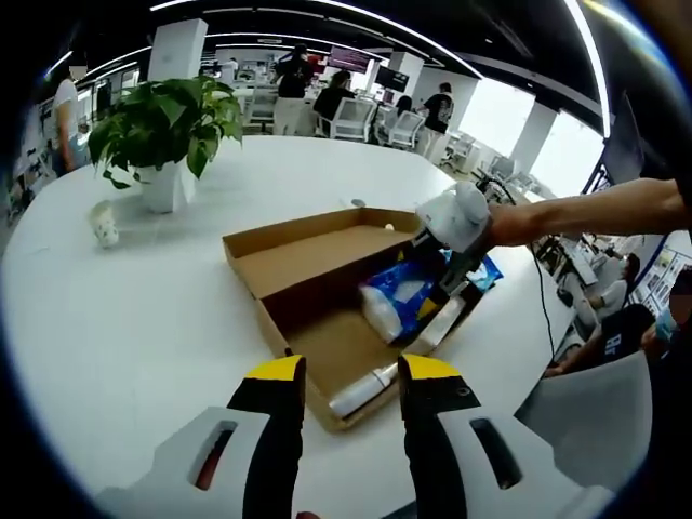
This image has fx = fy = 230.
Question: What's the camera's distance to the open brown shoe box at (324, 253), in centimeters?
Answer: Its depth is about 34.0 cm.

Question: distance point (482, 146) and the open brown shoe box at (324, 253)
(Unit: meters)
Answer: It's about 5.426 m.

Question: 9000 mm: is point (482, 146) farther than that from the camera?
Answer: No

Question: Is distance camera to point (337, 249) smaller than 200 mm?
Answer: No

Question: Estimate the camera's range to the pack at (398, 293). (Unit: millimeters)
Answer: Approximately 320 mm.

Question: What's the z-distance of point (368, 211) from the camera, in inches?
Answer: Looks like 18.9 in.

